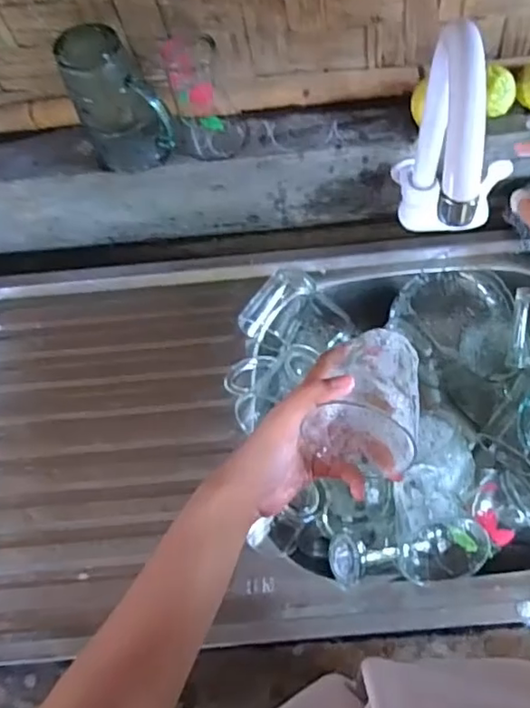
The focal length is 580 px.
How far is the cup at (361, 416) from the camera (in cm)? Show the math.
Edge pixels: (370, 330), (369, 476)
Real span ~ 10.5 cm
Span in the image = sqrt((370 - 369)**2 + (476 - 330)**2) = 146 px
Depth = focal length * real span / span in the image = 580 * 10.5 / 146 = 41.7 cm
